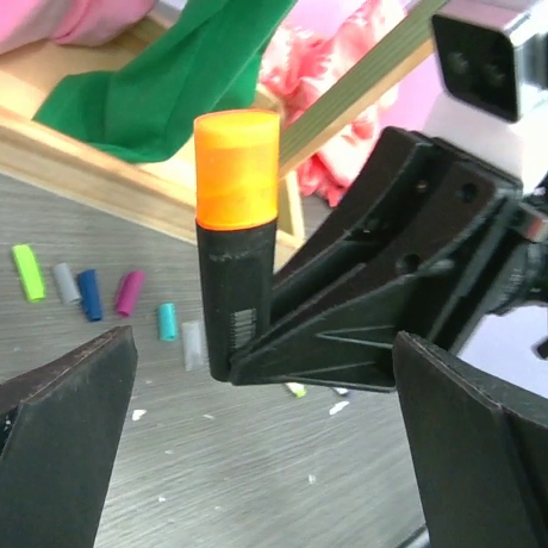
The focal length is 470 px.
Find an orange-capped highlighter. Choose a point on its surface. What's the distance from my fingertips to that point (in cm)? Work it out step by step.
Where the fingertips would meet: at (264, 340), depth ≈ 14.9 cm
Orange-capped highlighter: at (235, 142), depth ≈ 12.9 cm
Forward = object depth − fingertip depth = 12.9 − 14.9 = -2.0 cm
Right of the fingertips ≈ -0.8 cm
Down from the fingertips ≈ -5.7 cm
Total distance = √(forward² + right² + down²) = √((-2.0)² + (-0.8)² + (-5.7)²) = 6.1 cm
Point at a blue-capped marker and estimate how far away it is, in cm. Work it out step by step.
Location: (86, 279)
Edge pixels: (85, 271), (94, 320)
Size in pixels = √((94 − 85)² + (320 − 271)²) = 50 px
Actual size ≈ 4.0 cm
Distance from the camera = focal length × actual size / size in pixels = 470 × 4.0 / 50 = 37.6 cm
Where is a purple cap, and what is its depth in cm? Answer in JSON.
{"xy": [131, 285], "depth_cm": 38.1}
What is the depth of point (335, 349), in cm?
19.2
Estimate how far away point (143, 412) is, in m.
0.353
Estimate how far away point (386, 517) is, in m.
0.483
